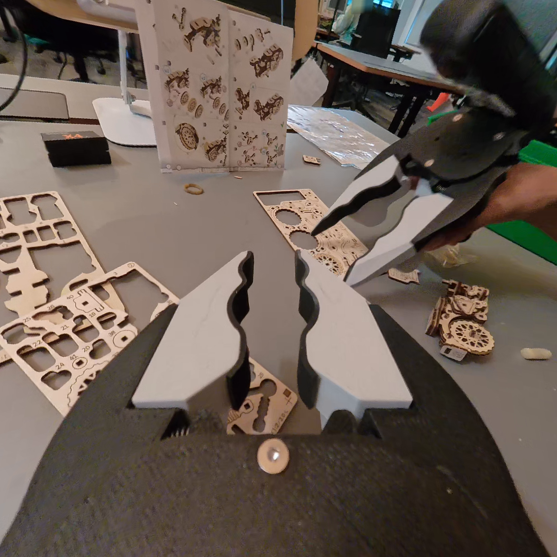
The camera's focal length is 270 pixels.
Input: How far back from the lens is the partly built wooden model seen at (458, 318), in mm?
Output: Approximately 242 millimeters.
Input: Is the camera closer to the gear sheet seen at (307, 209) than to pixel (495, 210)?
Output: no
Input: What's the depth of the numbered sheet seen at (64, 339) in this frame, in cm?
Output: Close to 16.7 centimeters.
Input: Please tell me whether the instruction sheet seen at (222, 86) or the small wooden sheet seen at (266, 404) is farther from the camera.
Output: It would be the instruction sheet.
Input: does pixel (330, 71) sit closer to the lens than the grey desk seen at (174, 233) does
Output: no
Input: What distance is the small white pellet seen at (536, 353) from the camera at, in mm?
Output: That's 246 millimeters.
